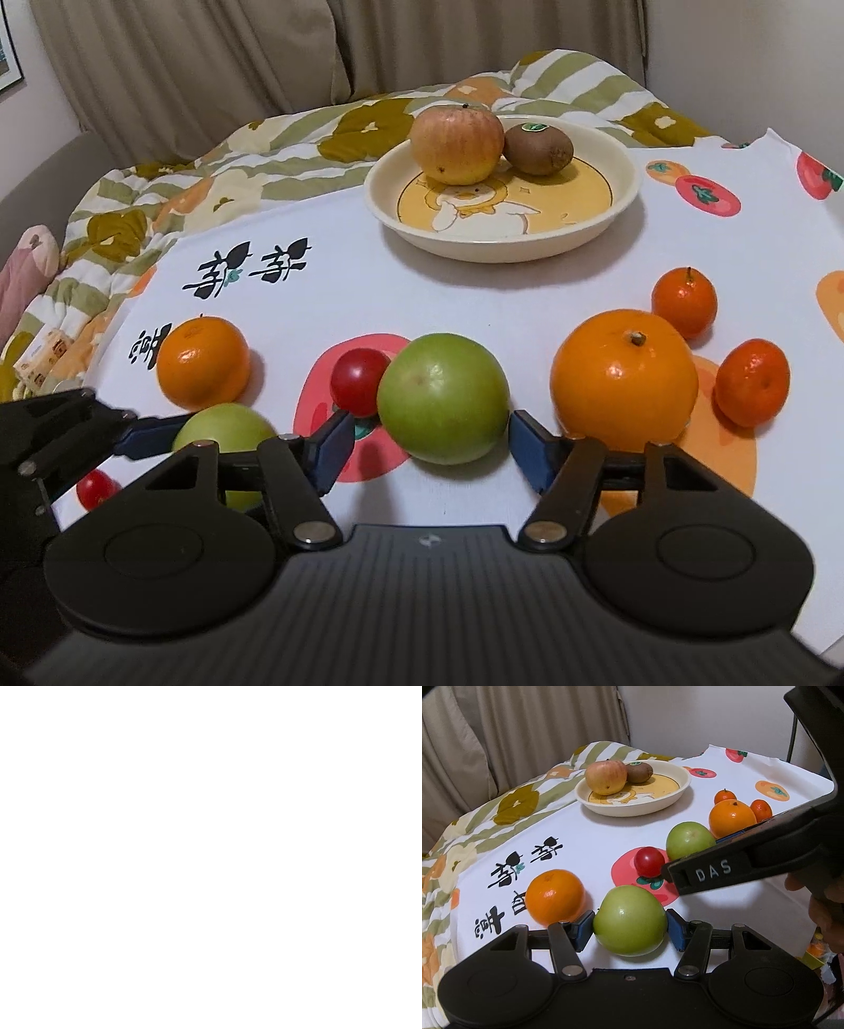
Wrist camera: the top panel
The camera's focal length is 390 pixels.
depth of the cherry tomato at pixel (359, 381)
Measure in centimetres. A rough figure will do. 18 cm
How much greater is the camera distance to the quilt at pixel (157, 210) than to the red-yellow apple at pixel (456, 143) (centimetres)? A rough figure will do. 67 cm
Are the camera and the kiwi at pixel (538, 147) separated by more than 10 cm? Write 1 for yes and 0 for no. 1
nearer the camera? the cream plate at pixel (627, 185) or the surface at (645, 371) the surface at (645, 371)
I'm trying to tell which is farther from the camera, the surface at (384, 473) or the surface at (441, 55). the surface at (441, 55)
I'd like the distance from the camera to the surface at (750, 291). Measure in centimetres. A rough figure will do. 19 cm
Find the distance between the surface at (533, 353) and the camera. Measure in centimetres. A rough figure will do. 19 cm
